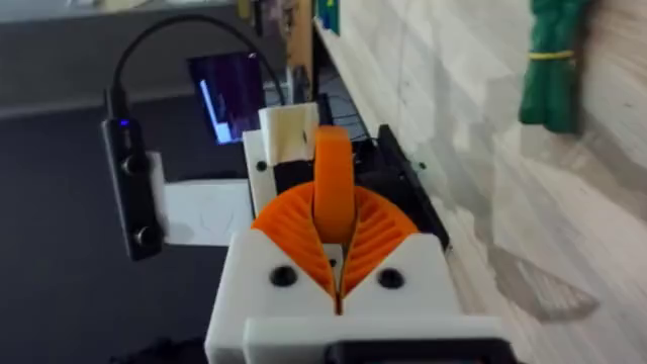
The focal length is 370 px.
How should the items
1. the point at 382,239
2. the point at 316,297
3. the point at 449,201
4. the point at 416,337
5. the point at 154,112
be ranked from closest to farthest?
the point at 416,337 → the point at 316,297 → the point at 382,239 → the point at 449,201 → the point at 154,112

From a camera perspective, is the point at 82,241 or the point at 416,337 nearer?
the point at 416,337

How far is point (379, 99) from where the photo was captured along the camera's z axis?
54.5 centimetres

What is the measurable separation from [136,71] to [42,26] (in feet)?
2.79

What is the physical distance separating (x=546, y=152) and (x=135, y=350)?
2.42m

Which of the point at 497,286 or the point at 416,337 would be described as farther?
the point at 497,286

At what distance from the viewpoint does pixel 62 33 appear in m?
3.56

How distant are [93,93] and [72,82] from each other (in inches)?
8.00

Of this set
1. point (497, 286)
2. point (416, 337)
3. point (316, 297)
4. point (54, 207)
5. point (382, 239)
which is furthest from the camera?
point (54, 207)

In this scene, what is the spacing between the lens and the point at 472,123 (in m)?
0.33

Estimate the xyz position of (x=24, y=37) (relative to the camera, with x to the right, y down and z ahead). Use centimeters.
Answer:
(-285.5, -131.0, 347.9)

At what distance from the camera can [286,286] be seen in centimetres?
13.9

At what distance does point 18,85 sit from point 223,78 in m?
2.81

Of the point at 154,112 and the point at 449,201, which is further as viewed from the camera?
the point at 154,112

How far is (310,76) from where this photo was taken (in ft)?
5.37

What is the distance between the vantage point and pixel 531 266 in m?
0.28

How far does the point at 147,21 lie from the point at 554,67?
168.99 inches

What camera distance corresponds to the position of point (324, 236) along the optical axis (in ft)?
0.56

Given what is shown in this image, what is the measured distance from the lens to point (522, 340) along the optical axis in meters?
0.31

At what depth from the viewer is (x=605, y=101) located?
20.4 cm

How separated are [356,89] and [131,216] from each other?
0.44 meters

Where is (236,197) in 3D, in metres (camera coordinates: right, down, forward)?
(-0.076, 0.017, 0.304)

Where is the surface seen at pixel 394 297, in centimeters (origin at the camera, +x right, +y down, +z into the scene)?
(2.4, 4.3, 13.3)
